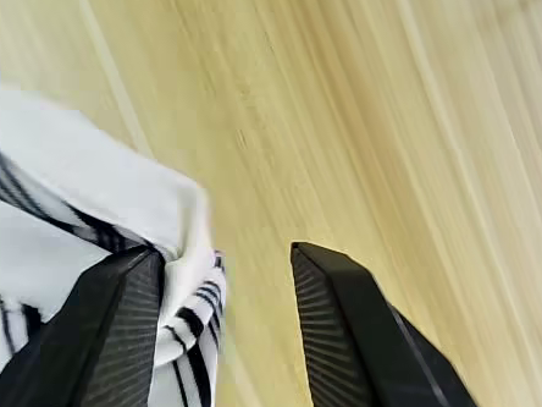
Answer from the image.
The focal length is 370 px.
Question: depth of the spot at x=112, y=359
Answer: 59 mm.

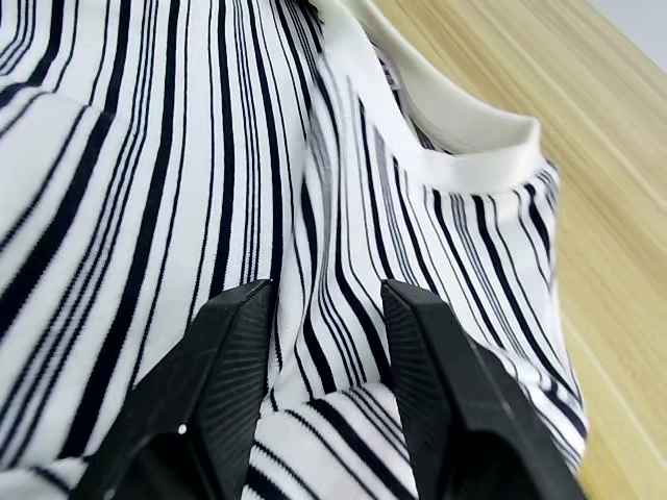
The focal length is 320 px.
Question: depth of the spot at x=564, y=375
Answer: 127 mm.

